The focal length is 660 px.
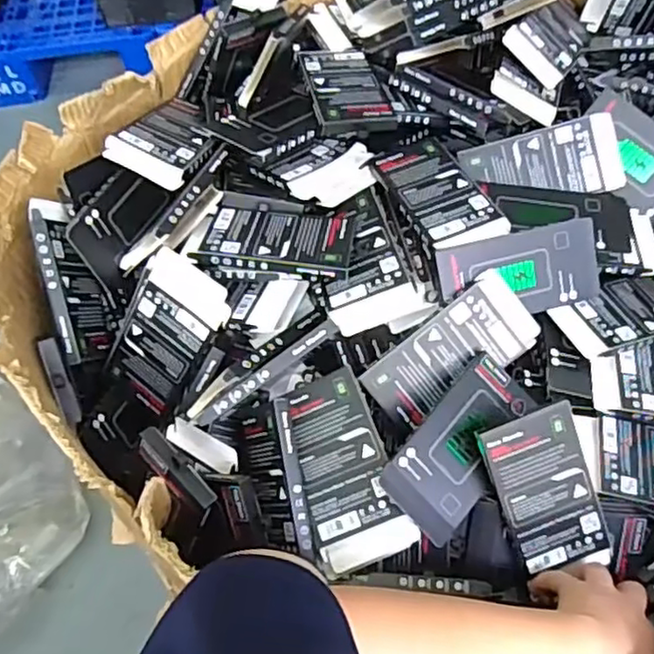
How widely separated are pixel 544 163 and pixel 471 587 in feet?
1.34

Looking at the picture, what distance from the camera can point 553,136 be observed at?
0.66 m

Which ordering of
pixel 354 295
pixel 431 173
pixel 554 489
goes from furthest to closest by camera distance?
pixel 431 173, pixel 354 295, pixel 554 489

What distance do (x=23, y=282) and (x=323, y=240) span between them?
290 mm

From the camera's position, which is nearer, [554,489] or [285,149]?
[554,489]

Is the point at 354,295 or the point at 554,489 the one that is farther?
the point at 354,295

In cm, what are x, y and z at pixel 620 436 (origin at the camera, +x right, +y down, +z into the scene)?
(27.0, 10.1, 60.6)

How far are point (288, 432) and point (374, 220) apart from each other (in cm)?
21.9

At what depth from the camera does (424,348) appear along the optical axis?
0.58 meters

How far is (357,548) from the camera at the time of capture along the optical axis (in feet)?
1.74

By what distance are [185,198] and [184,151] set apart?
0.208ft

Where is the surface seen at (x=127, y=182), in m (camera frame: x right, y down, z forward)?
(-0.190, -0.138, 0.628)

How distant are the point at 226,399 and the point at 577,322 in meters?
0.33

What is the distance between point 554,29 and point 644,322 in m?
0.35

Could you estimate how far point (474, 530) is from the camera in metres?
0.55

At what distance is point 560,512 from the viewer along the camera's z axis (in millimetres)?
533

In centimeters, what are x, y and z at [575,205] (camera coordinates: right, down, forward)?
(24.3, -11.8, 64.3)

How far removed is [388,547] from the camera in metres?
0.53

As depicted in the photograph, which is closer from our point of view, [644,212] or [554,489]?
[554,489]

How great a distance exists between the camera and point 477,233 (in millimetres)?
607

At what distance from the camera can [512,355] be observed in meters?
0.58

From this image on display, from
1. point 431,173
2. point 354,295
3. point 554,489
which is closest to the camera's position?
point 554,489

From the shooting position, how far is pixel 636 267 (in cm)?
61.3
